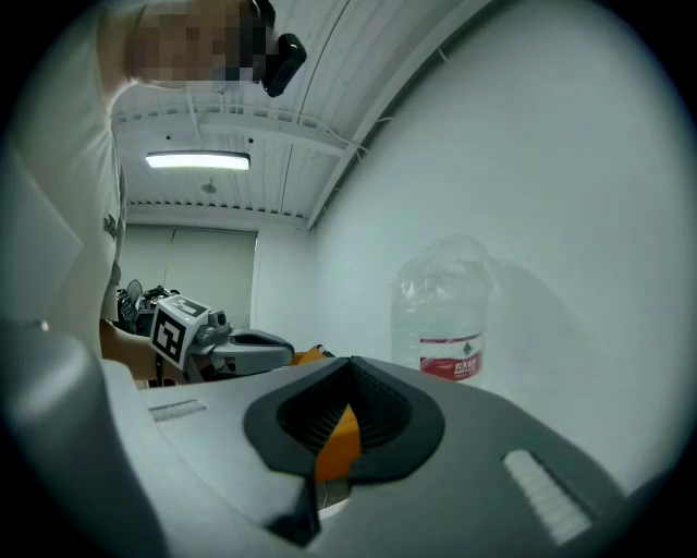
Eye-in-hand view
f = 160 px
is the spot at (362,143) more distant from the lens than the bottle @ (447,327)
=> yep
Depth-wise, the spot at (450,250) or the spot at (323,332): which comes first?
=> spot at (450,250)
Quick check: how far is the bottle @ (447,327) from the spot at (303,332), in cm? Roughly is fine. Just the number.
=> 282
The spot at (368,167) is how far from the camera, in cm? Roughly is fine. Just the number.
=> 140
